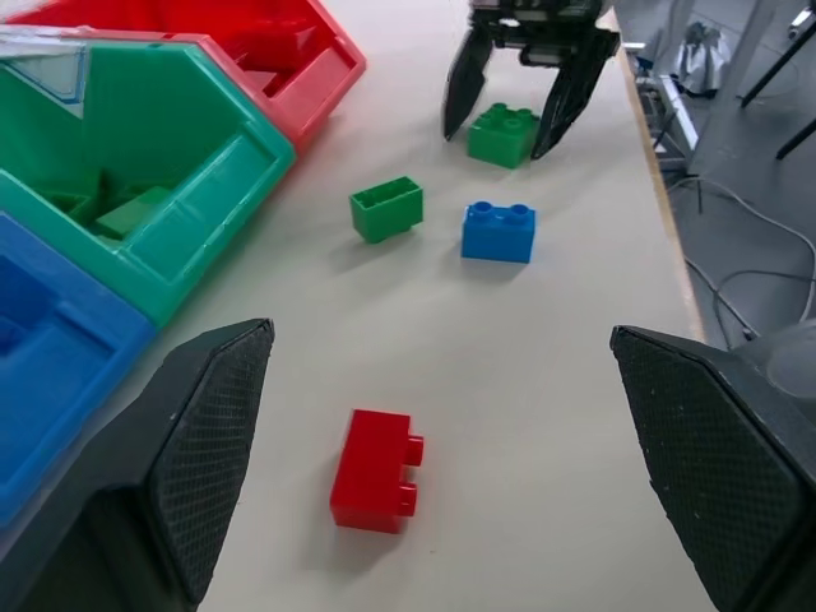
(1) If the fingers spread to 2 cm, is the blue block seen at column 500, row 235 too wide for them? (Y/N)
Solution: Y
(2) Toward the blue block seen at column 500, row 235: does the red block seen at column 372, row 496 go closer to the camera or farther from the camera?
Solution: farther
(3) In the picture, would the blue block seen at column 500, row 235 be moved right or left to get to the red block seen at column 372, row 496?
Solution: left
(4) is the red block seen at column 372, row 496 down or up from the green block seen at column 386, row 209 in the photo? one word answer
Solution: down
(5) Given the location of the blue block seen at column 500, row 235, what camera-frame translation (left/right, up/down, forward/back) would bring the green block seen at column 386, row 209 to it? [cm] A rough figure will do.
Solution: right by 5 cm, down by 1 cm, back by 1 cm
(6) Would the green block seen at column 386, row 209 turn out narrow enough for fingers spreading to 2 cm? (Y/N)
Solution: N
